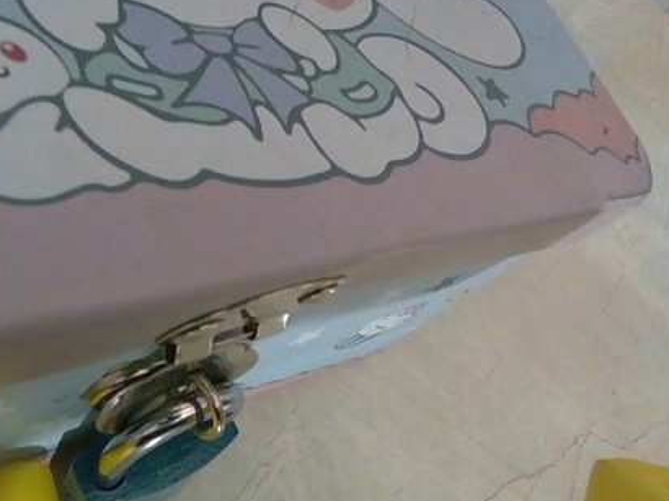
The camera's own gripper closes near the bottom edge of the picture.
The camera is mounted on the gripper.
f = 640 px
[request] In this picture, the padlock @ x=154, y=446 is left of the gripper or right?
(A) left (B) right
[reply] (A) left
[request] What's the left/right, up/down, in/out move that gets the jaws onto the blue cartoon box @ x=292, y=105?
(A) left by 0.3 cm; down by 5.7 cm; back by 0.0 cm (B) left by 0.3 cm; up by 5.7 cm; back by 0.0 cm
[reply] (B) left by 0.3 cm; up by 5.7 cm; back by 0.0 cm
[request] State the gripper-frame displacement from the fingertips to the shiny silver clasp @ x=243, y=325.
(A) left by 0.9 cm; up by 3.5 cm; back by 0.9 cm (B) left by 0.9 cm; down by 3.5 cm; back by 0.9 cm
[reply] (A) left by 0.9 cm; up by 3.5 cm; back by 0.9 cm
